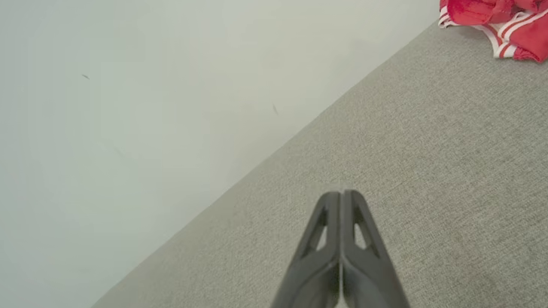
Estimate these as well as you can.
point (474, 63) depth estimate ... 27 centimetres.
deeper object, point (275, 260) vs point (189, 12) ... Point (189, 12).
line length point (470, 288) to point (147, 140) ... 64 centimetres.
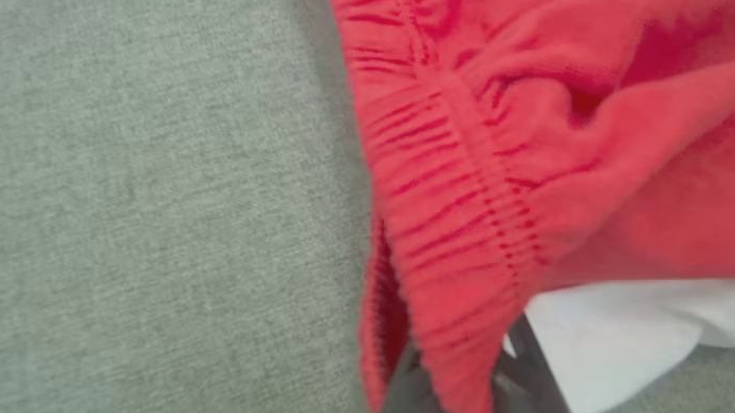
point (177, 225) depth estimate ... 12 centimetres.
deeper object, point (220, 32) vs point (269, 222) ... Point (220, 32).
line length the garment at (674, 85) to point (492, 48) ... 4 centimetres.
